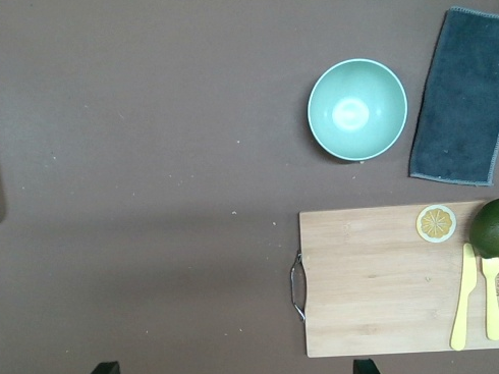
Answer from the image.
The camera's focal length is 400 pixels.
The estimated width of the lemon slice at 437,220 is 58 millimetres.
The estimated width of the green bowl at 357,99 is 135 millimetres.
